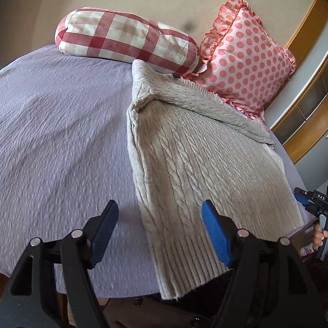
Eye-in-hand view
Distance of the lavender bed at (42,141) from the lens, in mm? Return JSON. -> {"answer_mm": 121}
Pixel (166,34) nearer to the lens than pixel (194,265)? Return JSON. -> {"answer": false}
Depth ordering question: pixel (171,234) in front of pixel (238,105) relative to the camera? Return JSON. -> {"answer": true}
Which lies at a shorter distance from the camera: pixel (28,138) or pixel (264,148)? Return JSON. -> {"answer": "pixel (28,138)"}
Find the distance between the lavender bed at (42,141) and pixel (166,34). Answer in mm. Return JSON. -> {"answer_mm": 431}
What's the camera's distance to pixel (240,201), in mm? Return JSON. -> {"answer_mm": 195}
